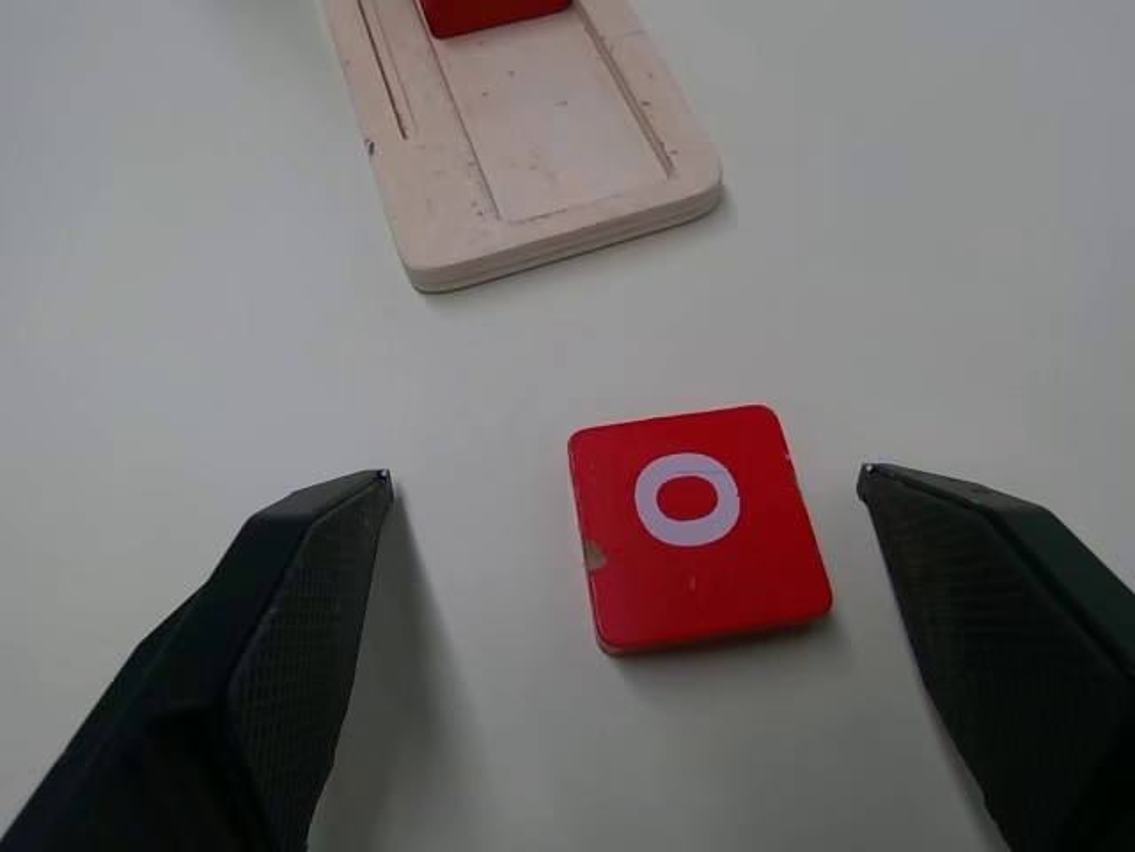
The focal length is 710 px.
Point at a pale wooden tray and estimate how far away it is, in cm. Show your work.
Position in the image: (541, 141)
Endpoints: (370, 151), (664, 64)
Size in pixels = √((664 - 370)² + (151 - 64)²) = 307 px
Actual size ≈ 5.8 cm
Distance = focal length × actual size / size in pixels = 710 × 5.8 / 307 = 13.4 cm
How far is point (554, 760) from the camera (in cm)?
8.7
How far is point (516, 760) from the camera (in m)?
0.09
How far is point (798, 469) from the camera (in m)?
0.10
